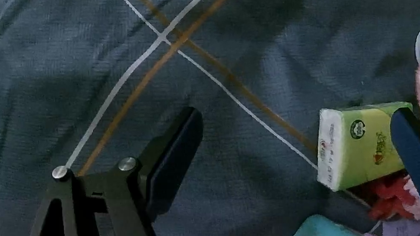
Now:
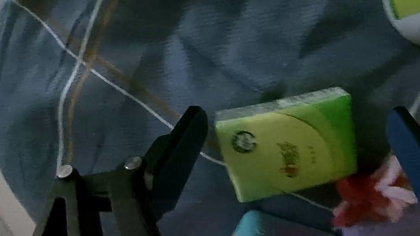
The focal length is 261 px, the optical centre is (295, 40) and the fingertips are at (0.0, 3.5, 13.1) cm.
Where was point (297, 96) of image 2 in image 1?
[378, 104]
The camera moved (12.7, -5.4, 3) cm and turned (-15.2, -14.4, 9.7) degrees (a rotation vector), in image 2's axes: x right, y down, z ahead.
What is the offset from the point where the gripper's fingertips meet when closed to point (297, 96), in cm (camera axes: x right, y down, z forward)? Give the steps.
Match in image 1: (378, 104)
Lens distortion: too large to triangulate
Depth ~ 12.8 cm
Right of the camera = (x - centre x) * depth / focal length = (297 - 295) * 12.8 / 261 = 0.1 cm
Down from the camera = (y - centre y) * depth / focal length = (96 - 40) * 12.8 / 261 = 2.7 cm
Offset = (right, down, depth) - fingertips = (0.1, 2.7, 12.8) - (0.0, 3.5, 13.1) = (0.1, -0.8, -0.3) cm
Between the fingers? yes
